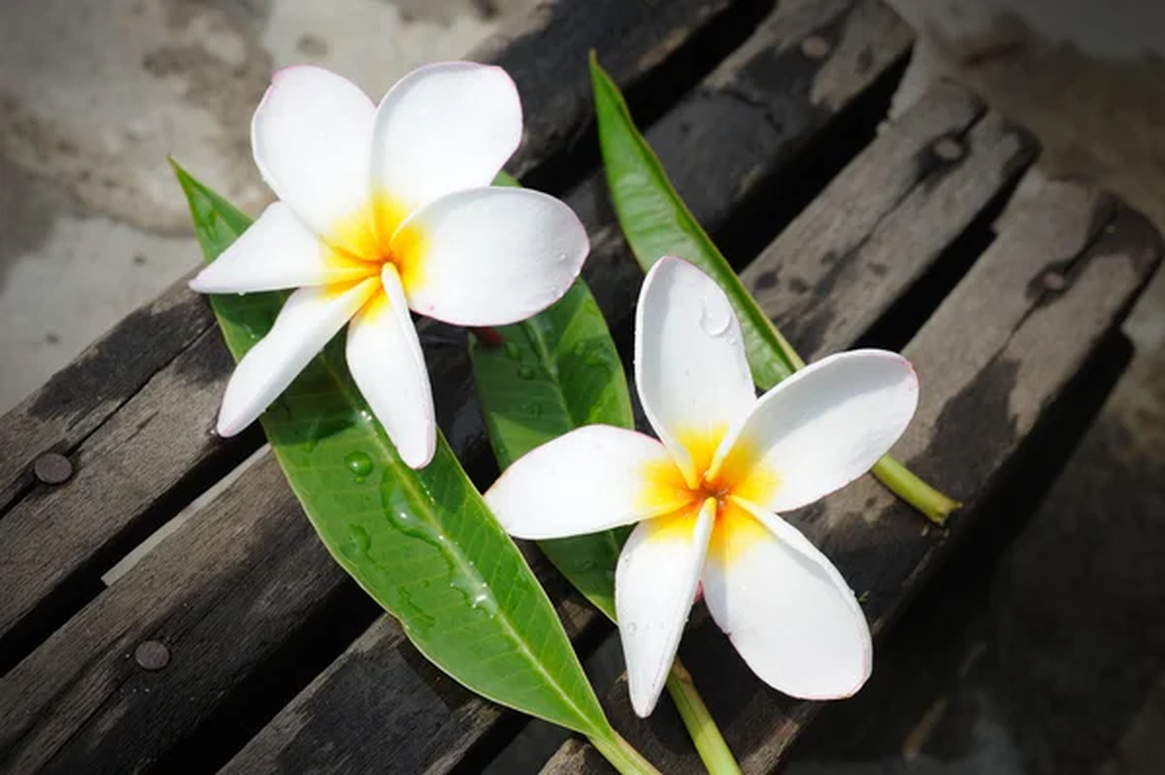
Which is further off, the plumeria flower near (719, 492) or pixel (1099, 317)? Pixel (1099, 317) sits farther back.
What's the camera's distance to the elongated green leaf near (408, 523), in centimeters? The elongated green leaf near (408, 523) sits about 63.7 cm away.
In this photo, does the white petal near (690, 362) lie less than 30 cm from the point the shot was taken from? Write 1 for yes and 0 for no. 0
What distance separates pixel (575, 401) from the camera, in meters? I'd say 0.666 m.
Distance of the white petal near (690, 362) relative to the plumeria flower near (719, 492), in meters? The distance is about 0.044 m.
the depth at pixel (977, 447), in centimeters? Approximately 72.0 cm.
